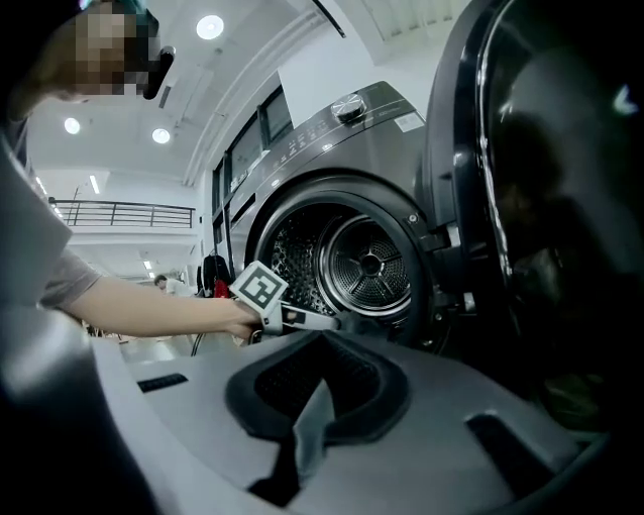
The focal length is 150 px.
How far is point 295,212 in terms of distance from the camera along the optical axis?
1.046 ft

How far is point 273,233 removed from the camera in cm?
36.3

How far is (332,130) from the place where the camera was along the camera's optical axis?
23.6 cm

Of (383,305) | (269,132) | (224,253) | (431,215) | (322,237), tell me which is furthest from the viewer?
(224,253)

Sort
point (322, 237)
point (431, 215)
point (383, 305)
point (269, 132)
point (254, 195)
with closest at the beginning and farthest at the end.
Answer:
point (431, 215) → point (254, 195) → point (383, 305) → point (322, 237) → point (269, 132)

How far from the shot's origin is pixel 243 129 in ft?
9.919

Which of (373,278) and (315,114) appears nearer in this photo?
(315,114)

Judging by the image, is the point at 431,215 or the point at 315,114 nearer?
the point at 431,215

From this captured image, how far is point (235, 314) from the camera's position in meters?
0.218

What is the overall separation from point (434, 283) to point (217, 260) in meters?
3.531

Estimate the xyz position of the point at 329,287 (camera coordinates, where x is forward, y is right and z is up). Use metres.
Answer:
(0.770, 0.039, -0.153)

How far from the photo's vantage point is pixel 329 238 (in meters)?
0.766

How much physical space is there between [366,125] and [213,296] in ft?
11.212

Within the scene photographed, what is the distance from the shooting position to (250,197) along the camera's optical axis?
37.8 cm

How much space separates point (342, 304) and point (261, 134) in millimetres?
3458

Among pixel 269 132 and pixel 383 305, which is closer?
pixel 383 305

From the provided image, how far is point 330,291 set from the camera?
2.513ft

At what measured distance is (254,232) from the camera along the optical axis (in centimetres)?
38.1

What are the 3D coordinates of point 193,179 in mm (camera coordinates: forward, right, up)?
(4101, -4609, 2794)

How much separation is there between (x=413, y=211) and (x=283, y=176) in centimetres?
26.2

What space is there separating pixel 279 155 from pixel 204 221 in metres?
4.561

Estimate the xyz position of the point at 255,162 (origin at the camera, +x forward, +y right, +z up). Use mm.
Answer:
(2368, -1204, 1737)

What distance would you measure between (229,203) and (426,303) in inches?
154.85
